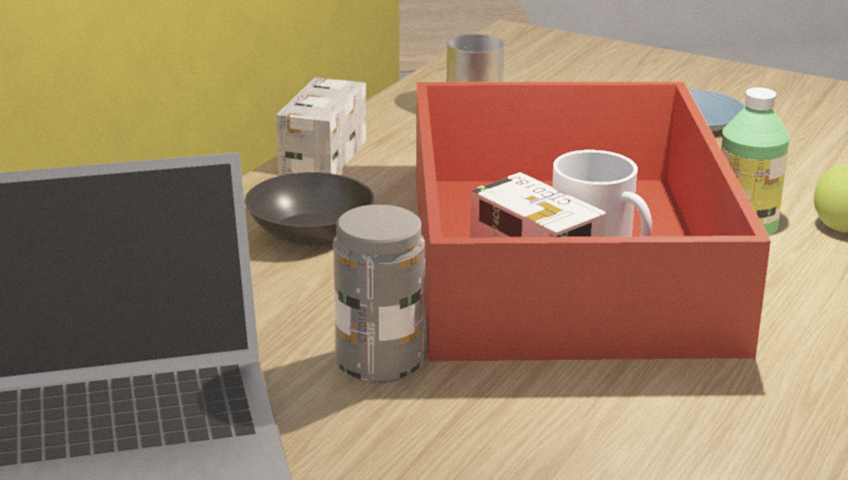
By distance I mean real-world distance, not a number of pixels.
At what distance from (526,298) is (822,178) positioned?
0.440 metres

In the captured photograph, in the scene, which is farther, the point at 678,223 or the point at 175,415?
the point at 678,223

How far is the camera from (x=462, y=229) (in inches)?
62.25

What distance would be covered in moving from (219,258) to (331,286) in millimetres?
184

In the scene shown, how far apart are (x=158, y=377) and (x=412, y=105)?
0.720 meters

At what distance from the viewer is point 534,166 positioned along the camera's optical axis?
1687mm

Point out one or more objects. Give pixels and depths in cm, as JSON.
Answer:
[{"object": "bottle", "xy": [759, 154], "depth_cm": 153.5}, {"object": "bowl", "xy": [305, 205], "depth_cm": 161.4}]

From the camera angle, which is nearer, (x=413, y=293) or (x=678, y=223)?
(x=413, y=293)

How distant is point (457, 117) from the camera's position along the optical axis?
1.657 m

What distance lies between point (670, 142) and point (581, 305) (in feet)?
1.373

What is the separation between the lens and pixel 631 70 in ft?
6.684

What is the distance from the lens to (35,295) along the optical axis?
1.278 metres

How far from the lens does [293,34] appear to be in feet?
6.794

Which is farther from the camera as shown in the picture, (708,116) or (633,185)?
(708,116)

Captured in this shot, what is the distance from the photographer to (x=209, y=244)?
51.58 inches

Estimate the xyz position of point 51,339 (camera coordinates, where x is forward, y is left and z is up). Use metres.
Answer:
(1.282, 0.323, -0.086)

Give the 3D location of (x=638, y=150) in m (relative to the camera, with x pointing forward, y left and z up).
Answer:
(1.683, -0.244, 0.102)

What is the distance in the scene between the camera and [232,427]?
1224mm
